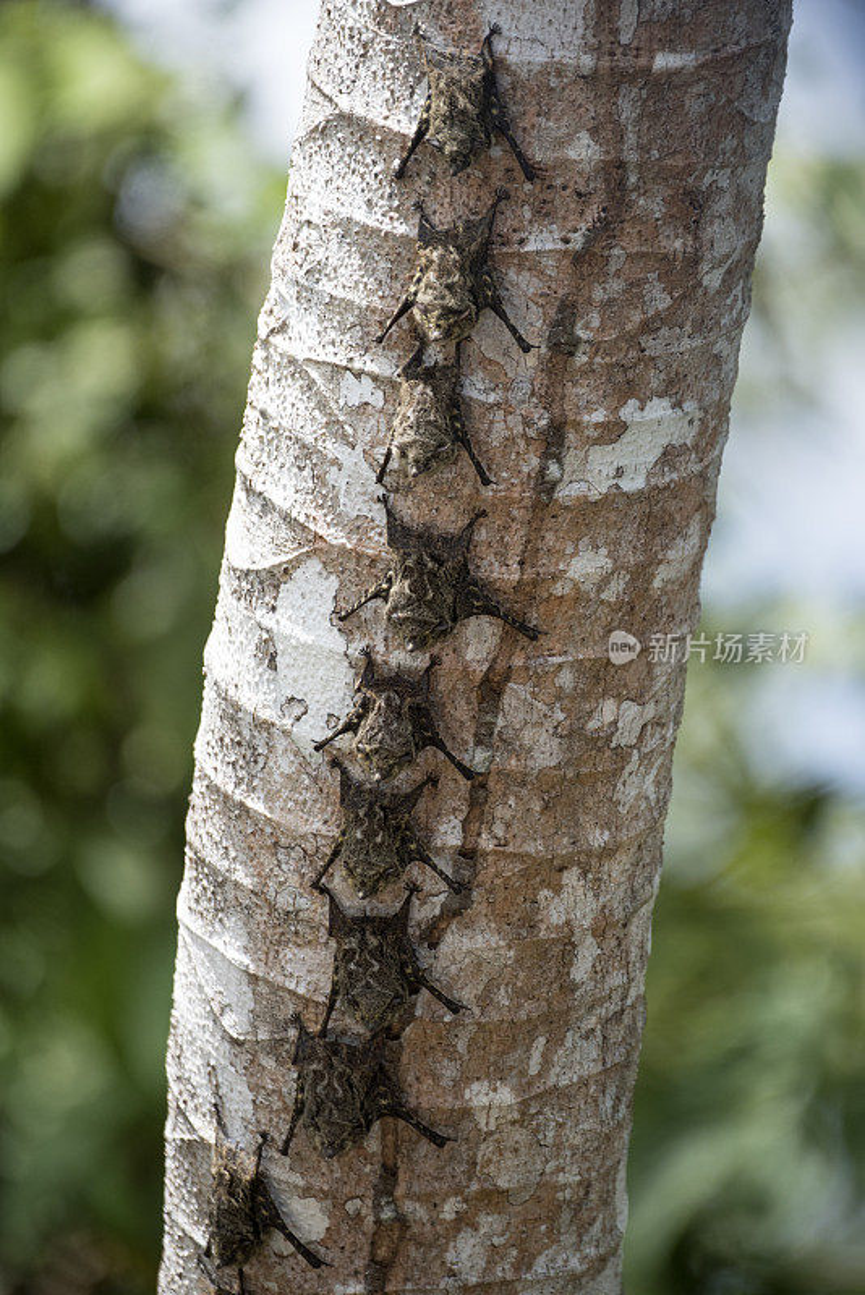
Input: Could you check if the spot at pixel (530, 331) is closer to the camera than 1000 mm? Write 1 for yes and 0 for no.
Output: 1
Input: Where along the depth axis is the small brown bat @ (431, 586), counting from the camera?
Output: Around 602 mm.
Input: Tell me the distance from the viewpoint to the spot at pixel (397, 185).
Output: It's roughly 595 mm from the lens.
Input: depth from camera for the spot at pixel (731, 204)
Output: It's about 609 mm away.
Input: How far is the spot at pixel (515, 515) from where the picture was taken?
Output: The depth is 609 mm.
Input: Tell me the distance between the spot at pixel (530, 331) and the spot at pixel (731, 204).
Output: Straight line: 74 mm.
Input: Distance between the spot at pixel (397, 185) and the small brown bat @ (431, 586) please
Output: They're about 119 mm apart.
